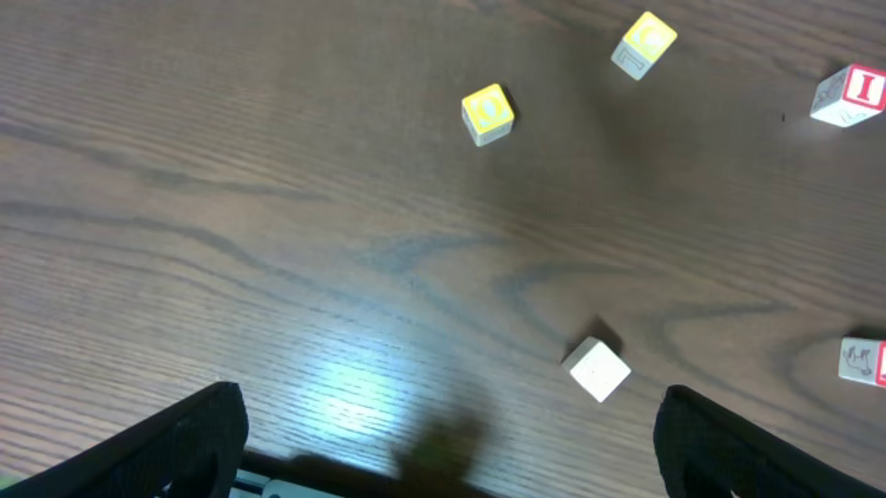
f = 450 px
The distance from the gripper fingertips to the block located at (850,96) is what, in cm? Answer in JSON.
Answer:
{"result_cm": 39.1}
